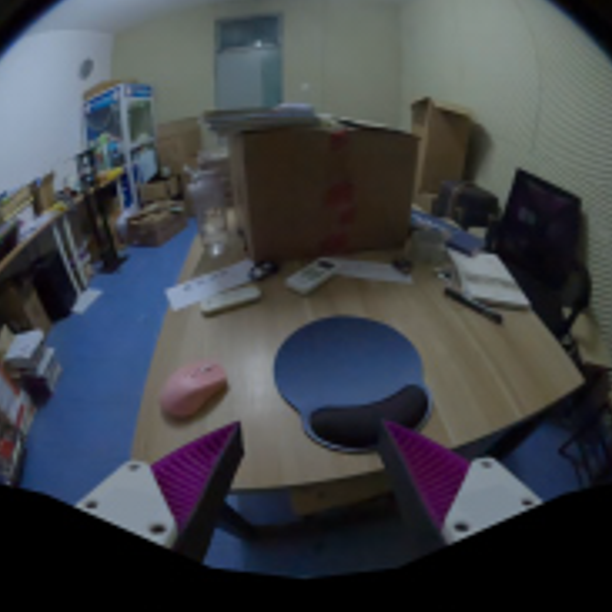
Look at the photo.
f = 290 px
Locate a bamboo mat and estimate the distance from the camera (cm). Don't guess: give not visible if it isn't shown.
not visible
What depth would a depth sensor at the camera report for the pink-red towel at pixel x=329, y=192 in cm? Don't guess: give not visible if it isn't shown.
not visible
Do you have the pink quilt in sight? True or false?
False.
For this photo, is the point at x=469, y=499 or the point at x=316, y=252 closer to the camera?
The point at x=469, y=499 sits closer.
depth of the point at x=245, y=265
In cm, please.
Roughly 68.0 centimeters.
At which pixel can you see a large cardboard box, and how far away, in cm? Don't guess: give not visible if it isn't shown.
x=326, y=185, 60.0 centimeters
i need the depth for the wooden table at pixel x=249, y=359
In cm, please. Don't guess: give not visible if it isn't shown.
The depth is 44.9 centimeters.
